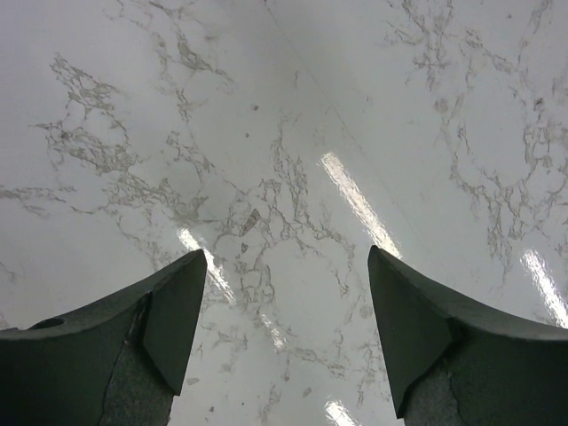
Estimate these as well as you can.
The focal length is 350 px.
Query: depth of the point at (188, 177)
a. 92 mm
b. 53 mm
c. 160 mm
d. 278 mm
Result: d
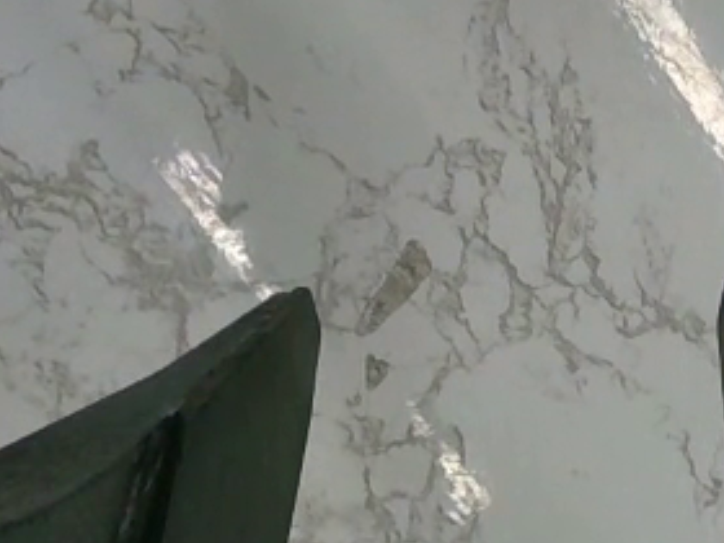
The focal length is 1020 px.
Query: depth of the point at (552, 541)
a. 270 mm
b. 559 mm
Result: a
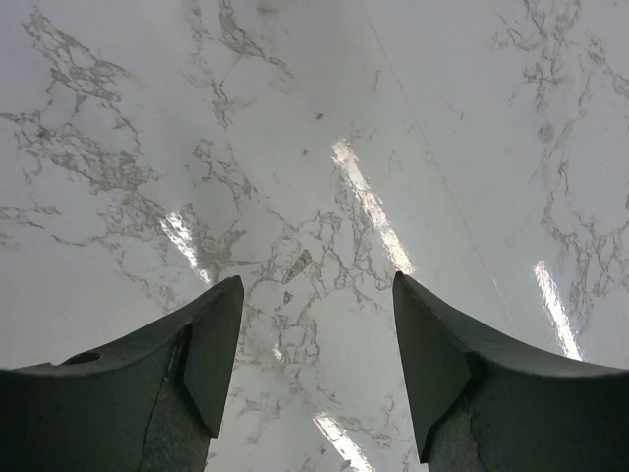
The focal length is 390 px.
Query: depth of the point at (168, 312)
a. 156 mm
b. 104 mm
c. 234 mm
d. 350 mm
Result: c
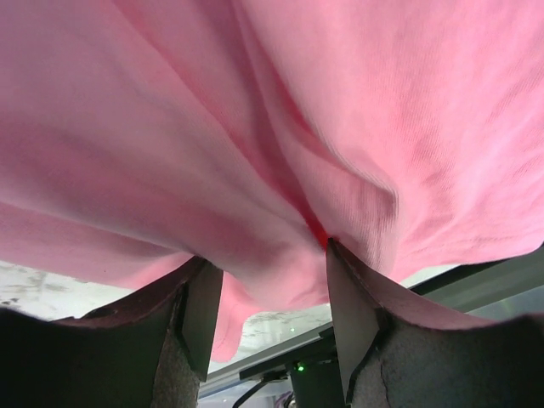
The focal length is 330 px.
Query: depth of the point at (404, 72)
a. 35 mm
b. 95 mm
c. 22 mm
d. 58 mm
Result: b
